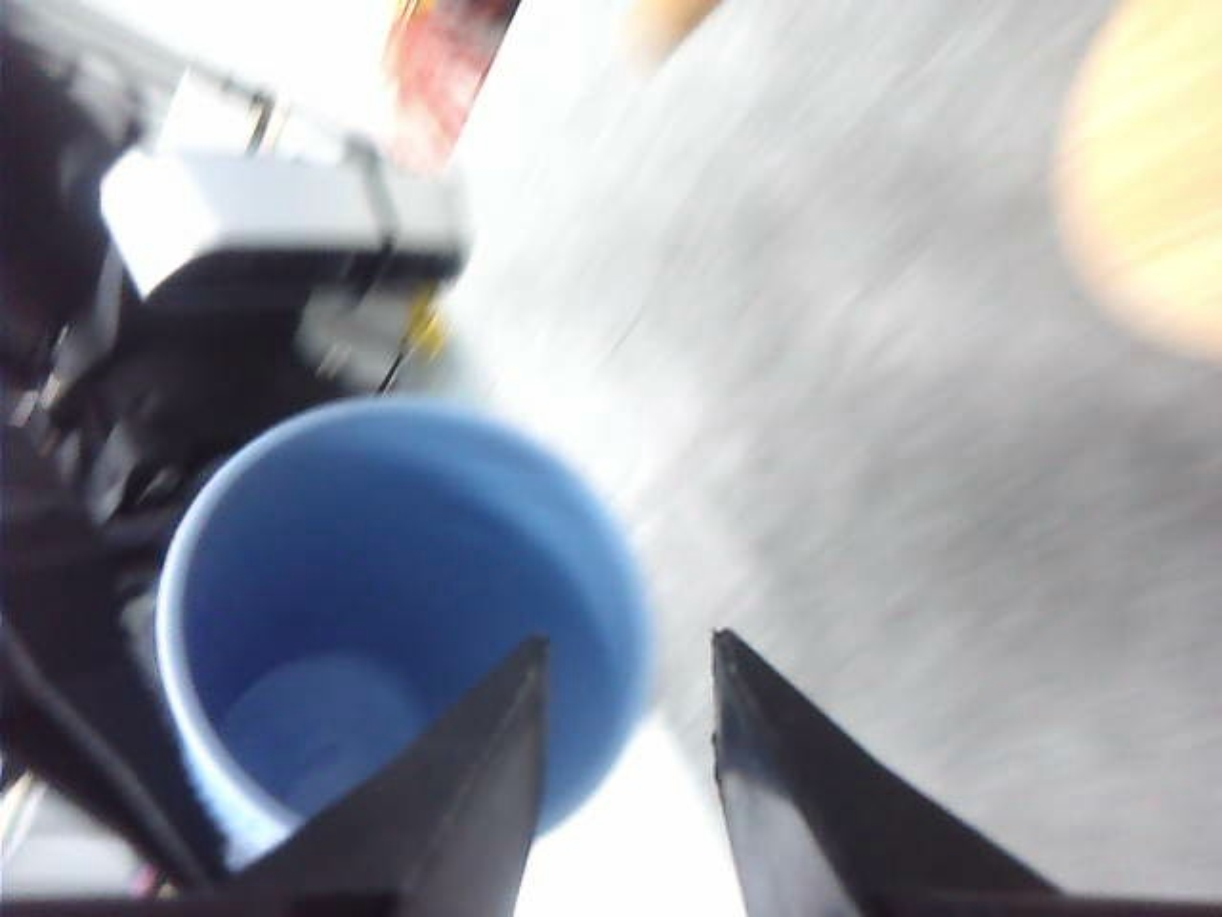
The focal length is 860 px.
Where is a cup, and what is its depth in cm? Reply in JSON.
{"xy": [371, 554], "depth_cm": 16.2}
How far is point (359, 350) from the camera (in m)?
0.230
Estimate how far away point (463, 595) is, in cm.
16.8
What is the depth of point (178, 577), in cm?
11.1
